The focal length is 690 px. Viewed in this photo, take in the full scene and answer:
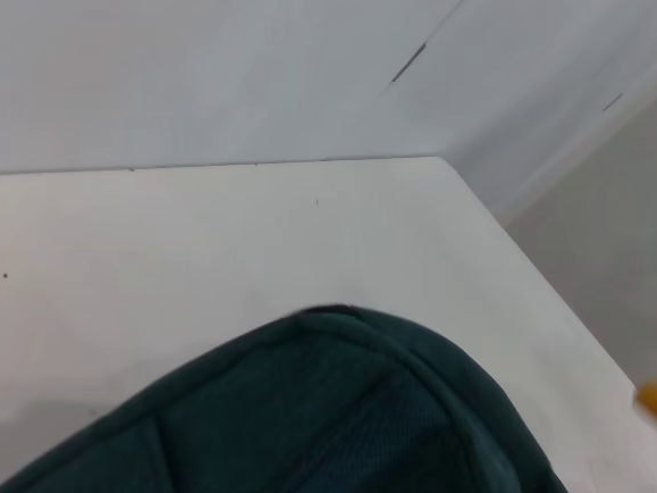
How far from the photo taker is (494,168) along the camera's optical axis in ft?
3.504

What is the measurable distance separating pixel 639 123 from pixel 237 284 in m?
1.189

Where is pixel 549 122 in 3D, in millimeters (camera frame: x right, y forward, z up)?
(322, 1012, 181)

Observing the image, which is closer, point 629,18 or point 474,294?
point 474,294

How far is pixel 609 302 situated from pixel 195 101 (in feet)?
4.281

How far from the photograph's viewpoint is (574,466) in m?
0.616

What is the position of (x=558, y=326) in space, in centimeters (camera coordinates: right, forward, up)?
(26.0, 78.3, -9.0)

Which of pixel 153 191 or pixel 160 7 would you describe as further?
pixel 153 191

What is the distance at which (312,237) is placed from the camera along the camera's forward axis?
578mm

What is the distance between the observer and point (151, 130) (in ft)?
1.493

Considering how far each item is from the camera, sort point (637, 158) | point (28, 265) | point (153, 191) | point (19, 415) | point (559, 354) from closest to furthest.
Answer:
point (19, 415), point (28, 265), point (153, 191), point (559, 354), point (637, 158)

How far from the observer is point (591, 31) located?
78.3 cm

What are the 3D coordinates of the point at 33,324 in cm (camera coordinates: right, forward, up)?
(-15.2, 35.9, -4.0)

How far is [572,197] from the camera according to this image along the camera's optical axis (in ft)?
4.933

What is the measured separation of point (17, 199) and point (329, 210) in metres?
0.284

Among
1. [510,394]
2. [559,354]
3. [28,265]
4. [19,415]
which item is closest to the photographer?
[19,415]

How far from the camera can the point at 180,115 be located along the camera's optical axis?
45.9 centimetres

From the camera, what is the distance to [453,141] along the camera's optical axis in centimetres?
83.7

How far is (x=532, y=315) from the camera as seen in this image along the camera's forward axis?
0.760 meters

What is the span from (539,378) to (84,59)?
1.673 feet

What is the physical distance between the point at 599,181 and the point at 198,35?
1253mm

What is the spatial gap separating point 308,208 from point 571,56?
415mm
